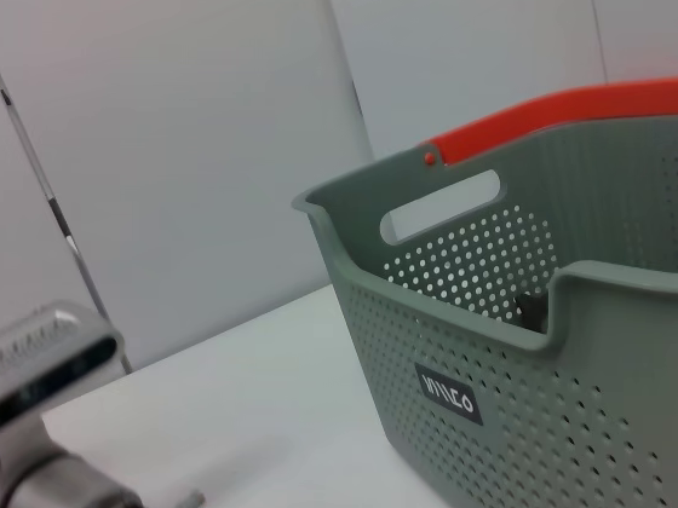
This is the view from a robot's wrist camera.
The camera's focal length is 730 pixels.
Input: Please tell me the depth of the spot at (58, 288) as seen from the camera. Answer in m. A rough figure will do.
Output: By my estimate, the spot at (58, 288) is 0.82 m from the camera.
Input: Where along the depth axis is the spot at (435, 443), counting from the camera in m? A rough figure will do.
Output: The distance between the lens and the spot at (435, 443) is 0.42 m.
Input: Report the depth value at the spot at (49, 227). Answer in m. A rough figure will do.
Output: The scene depth at the spot at (49, 227) is 0.81 m.
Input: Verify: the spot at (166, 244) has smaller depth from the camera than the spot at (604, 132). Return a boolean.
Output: False
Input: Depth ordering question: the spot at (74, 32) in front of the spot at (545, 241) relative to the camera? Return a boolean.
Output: False
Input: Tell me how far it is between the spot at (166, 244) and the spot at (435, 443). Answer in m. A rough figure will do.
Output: From the spot at (166, 244) to the spot at (435, 443) it is 0.52 m.
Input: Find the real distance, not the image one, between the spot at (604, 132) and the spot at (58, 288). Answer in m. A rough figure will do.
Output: Between the spot at (604, 132) and the spot at (58, 288), the distance is 0.59 m.
